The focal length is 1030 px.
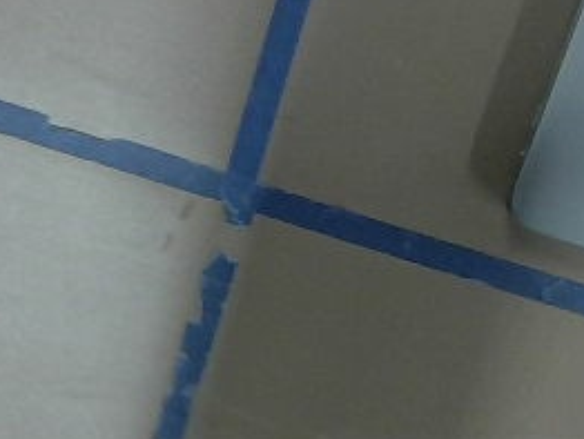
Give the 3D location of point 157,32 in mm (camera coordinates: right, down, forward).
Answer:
(-42, -59, 326)

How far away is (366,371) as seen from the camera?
1.155ft

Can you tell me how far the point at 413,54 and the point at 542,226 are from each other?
0.226 feet

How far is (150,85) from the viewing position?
330 mm

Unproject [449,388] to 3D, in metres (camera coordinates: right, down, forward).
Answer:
(0.054, 0.058, 0.352)

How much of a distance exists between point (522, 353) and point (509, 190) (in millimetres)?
57

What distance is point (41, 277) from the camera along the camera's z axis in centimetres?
34.9

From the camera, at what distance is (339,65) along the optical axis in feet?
1.068

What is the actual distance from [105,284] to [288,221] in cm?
6.4

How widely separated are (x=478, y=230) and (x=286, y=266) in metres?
0.064

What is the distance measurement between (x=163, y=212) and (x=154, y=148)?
2.2 cm

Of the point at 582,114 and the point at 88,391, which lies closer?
the point at 582,114

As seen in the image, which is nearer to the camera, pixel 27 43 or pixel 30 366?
pixel 27 43

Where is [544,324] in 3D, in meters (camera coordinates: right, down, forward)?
(0.085, 0.035, 0.345)

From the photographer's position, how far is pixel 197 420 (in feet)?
1.180

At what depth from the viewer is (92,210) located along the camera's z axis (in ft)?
1.123

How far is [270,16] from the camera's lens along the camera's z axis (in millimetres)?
323

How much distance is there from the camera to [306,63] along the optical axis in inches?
12.84

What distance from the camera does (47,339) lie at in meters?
0.355

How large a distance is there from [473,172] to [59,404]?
0.528ft
